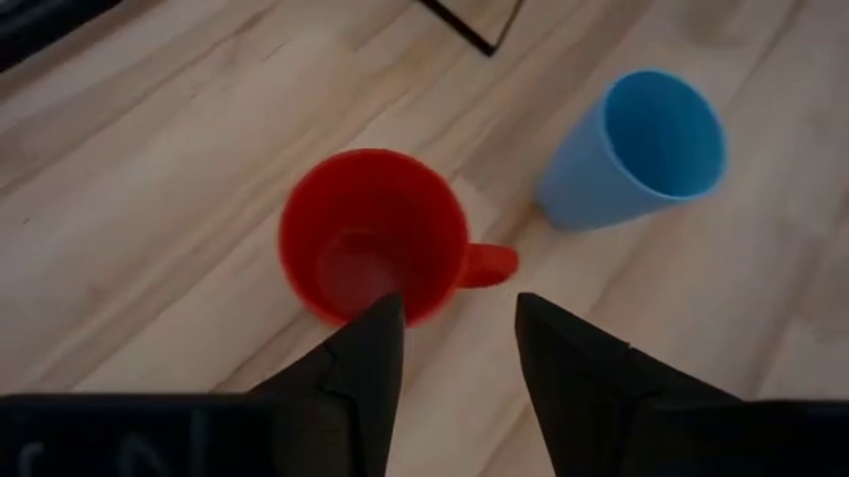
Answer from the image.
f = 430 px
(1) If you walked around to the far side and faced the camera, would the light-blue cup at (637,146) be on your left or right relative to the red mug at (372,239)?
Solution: Left.
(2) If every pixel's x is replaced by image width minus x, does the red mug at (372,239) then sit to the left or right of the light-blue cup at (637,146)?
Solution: Right.
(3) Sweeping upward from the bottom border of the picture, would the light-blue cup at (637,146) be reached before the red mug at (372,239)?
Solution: No.
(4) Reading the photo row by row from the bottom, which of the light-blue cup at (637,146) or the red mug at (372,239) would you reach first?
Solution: The red mug.
